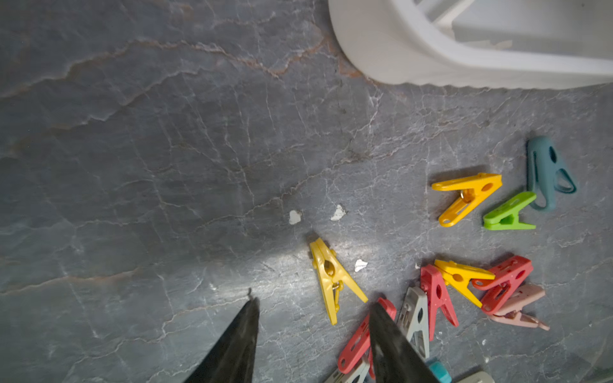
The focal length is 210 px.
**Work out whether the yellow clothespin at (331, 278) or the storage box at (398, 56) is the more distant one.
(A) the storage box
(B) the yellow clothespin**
B

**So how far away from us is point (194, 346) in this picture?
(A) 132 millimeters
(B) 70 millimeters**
A

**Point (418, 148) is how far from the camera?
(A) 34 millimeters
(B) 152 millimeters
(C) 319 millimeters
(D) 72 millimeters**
B

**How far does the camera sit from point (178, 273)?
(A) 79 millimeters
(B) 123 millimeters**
B

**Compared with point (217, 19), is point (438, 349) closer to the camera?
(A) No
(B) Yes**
A

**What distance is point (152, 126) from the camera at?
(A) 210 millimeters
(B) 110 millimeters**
B

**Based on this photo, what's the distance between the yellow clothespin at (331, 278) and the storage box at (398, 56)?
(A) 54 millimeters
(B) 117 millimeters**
B

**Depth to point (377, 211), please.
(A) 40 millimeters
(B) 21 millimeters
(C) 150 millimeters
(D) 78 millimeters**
C

